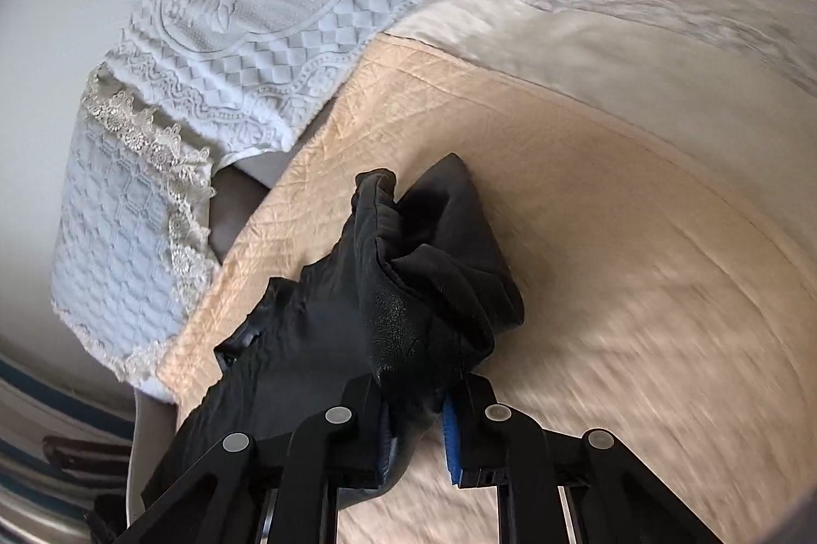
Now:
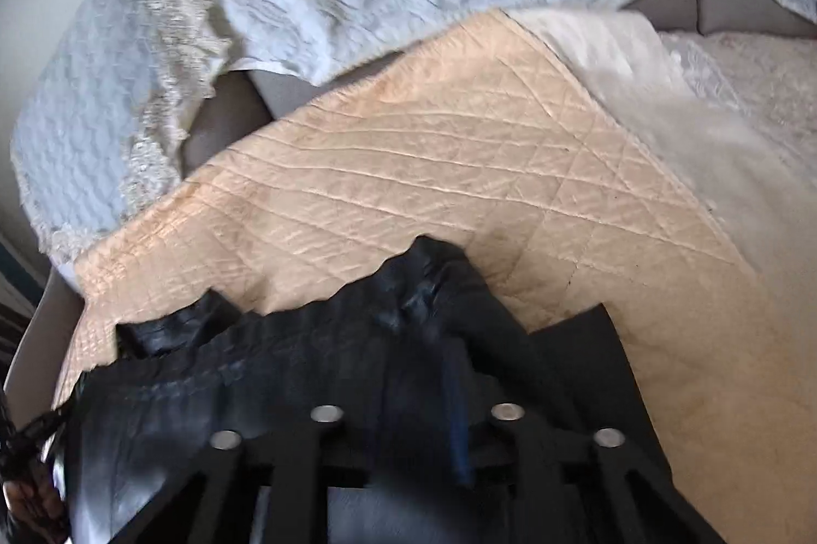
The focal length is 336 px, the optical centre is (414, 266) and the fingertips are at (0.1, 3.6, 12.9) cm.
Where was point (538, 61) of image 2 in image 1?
[422, 57]
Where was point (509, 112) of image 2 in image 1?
[418, 104]
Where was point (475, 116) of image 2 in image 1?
[398, 119]
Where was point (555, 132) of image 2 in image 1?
[450, 102]
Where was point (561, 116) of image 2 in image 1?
[452, 87]
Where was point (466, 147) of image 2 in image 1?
[400, 143]
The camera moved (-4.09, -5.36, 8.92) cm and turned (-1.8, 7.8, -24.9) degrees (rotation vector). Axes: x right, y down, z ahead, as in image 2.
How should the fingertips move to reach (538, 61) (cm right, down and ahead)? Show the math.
In image 1: (422, 57)
Lens distortion: too large to triangulate
Depth ≈ 24.3 cm
Right of the camera ≈ 11.0 cm
Down from the camera ≈ -18.1 cm
Offset = (right, down, depth) - fingertips = (11.0, -18.1, 24.3) - (0.1, 3.6, 12.9) = (10.9, -21.7, 11.4) cm
Would the fingertips close on that exact spot? no
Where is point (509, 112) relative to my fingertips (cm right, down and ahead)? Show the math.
In image 1: (418, 104)
Lens distortion: large, but it has little effect on this depth
Without the rotation = (418, 104) rotated by (1.8, -7.8, 24.9) degrees = (444, 99)
Disparity in x = 444 - 509 = -65 px
Pixels from centre = 444 - 414 = 30 px
Depth = (focal length * move right - pixels from centre * move ahead) / disparity = (336 * (-4.09) - 30 * 8.92) / (-65) = (-1374.24 - 267.6) / (-65) = -1641.84 / (-65) = 25.3 cm
Right of the camera ≈ 8.0 cm
Down from the camera ≈ -12.9 cm
Offset = (right, down, depth) - fingertips = (8.0, -12.9, 25.3) - (0.1, 3.6, 12.9) = (7.9, -16.5, 12.4) cm
Would the fingertips close on that exact spot? no
